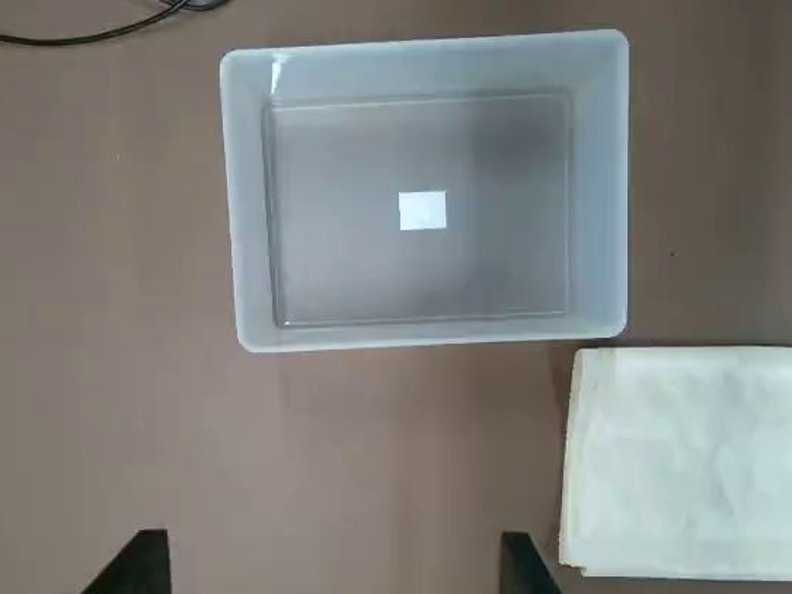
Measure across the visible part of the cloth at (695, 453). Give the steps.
Actual size: about 24.0 cm
Edge pixels: (695, 348), (695, 577)
Apparent size = 577 - 348 = 229 px
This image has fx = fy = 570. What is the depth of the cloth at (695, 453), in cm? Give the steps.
Distance = focal length * actual size / apparent size = 570 * 24.0 / 229 = 59.7 cm
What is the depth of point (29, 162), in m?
0.56
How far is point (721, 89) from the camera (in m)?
0.54
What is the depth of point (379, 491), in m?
0.59
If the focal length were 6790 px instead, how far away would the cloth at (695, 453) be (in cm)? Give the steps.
Distance = focal length * actual size / apparent size = 6790 * 24.0 / 229 = 711.6 cm
